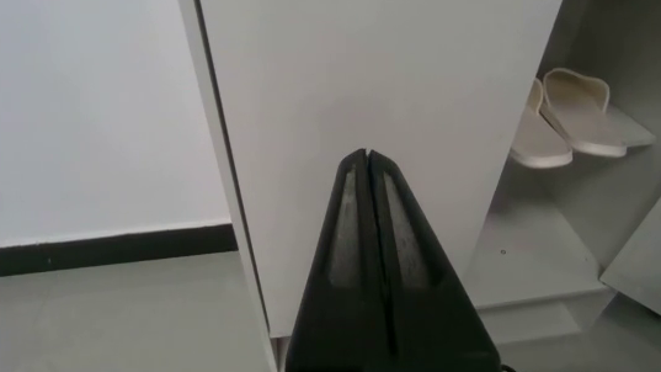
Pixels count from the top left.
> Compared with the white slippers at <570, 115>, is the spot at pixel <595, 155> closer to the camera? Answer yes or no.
No.
